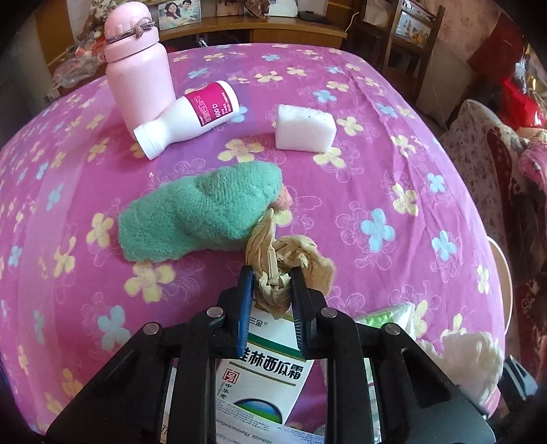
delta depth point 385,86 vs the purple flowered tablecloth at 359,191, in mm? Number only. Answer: 140
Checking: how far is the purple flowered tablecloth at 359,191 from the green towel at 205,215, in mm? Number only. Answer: 147
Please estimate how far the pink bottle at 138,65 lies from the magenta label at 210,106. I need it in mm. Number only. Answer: 89
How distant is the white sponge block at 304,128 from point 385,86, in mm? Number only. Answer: 332
